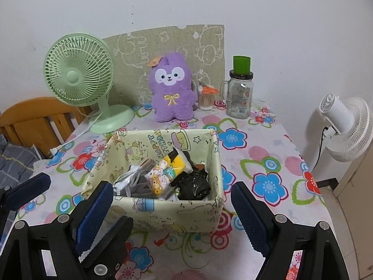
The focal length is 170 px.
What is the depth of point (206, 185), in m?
0.242
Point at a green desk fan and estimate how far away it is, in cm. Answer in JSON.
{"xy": [79, 81], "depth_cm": 37.6}
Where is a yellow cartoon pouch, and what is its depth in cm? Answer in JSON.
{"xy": [166, 173], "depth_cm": 25.7}
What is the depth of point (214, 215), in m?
0.197
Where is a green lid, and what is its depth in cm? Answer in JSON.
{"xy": [241, 66], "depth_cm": 41.2}
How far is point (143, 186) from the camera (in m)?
0.255
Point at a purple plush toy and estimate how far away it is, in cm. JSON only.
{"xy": [172, 90], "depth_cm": 48.7}
